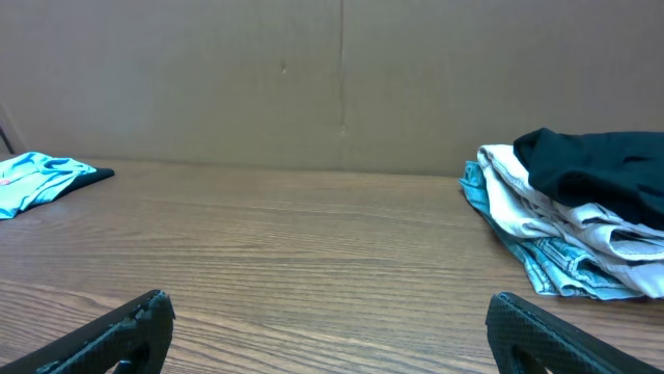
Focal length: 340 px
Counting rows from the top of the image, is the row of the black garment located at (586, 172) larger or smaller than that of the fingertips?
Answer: The row number is smaller for the black garment located at (586, 172).
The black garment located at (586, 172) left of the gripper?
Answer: Nope.
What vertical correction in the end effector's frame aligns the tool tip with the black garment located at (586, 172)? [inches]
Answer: Shift 1.6 inches down.
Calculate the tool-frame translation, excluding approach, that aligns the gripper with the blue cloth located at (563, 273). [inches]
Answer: Shift 9.1 inches right and 5.7 inches down.
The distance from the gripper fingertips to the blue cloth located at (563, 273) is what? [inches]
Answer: roughly 13.1 inches
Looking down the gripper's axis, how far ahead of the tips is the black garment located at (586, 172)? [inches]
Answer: 8.0 inches more.
